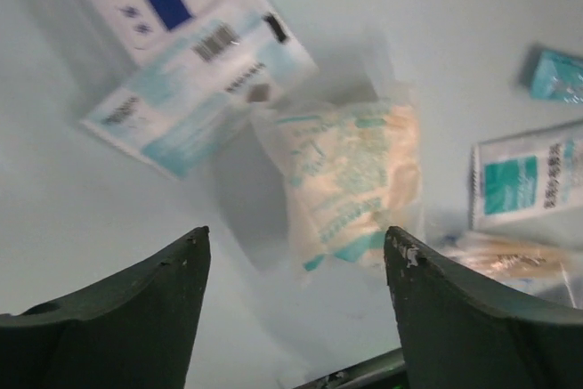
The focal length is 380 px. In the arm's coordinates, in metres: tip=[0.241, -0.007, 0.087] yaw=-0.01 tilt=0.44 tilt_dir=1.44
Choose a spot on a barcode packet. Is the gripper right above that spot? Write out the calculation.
Barcode packet: pixel (234, 60)
Where the gripper would land: (291, 189)
Error right in the image ~ -0.026 m
Error up in the image ~ 0.058 m
Image right, in the arm's axes = (cos(yaw), sin(yaw)) = (cos(-0.01), sin(-0.01)) = (1.000, -0.010)
Image up, in the arm's axes = (-sin(yaw), cos(yaw)) = (0.010, 1.000)
Move = error right * image right + error up * image up = -0.026 * (1.000, -0.010) + 0.058 * (0.010, 1.000) = (-0.025, 0.058) m
Goal = tip + move = (0.241, -0.007) + (-0.025, 0.058) = (0.216, 0.051) m
Distance to move = sqrt((-0.025)**2 + 0.058**2) = 0.063 m
Lined up (within 0.02 m)? 0.063 >= 0.02, so no
